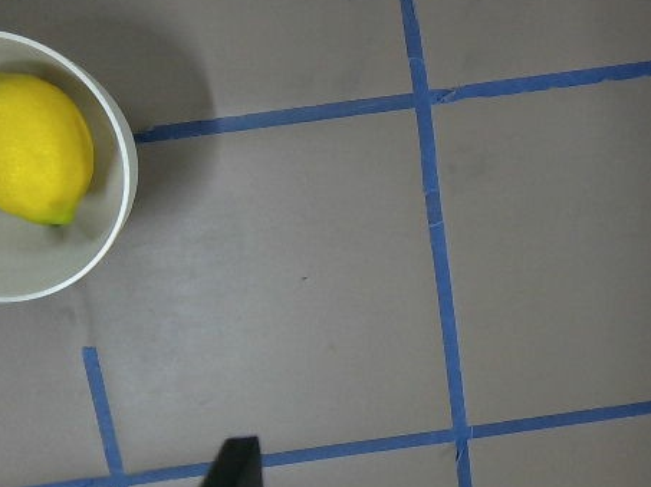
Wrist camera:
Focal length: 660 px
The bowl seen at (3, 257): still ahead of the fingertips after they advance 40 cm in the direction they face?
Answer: No
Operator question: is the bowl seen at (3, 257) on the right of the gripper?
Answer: No
